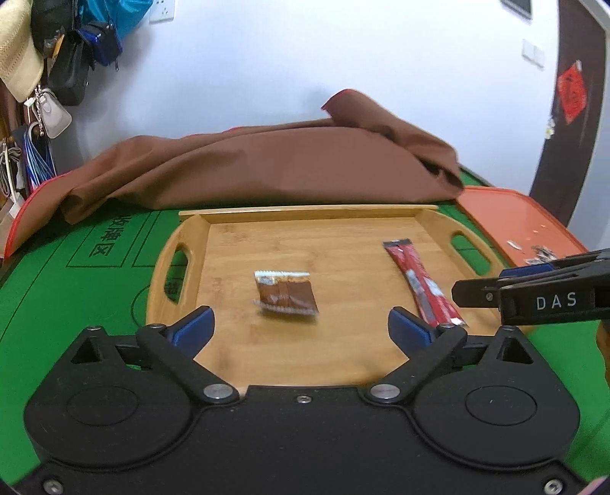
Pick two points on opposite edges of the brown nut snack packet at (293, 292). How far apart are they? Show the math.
Physical span ≈ 4.8 cm
Endpoints: (259, 292), (313, 293)
Span in the image = √((313 - 259)² + (293 - 292)²) = 54 px
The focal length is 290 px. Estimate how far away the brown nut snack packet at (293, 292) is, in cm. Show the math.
Depth = focal length × physical span / span in the image = 290 × 4.8 / 54 = 25.8 cm
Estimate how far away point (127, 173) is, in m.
0.359
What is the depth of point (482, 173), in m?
1.078
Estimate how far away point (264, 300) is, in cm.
23.3
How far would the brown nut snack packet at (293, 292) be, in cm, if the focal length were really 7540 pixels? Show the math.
Depth = focal length × physical span / span in the image = 7540 × 4.8 / 54 = 670.2 cm
